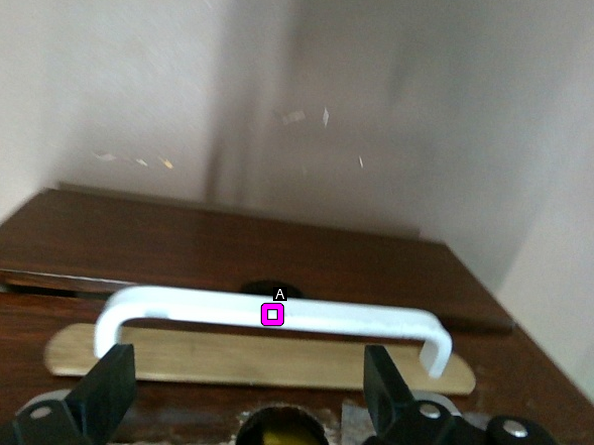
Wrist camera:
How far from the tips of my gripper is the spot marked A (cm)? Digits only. 2
